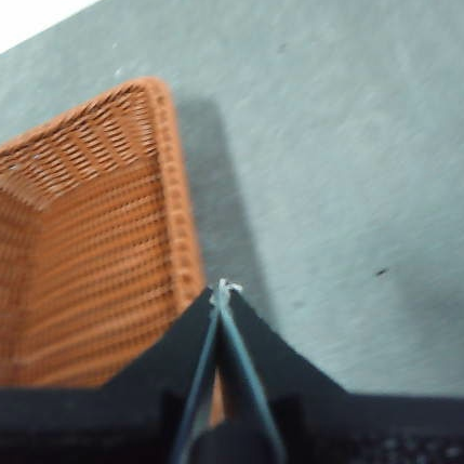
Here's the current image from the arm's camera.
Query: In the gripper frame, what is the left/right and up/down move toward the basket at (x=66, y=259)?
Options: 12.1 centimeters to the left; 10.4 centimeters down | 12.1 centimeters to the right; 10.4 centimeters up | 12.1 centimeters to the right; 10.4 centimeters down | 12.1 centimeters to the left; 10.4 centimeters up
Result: 12.1 centimeters to the left; 10.4 centimeters down
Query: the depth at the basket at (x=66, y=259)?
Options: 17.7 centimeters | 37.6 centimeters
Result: 37.6 centimeters
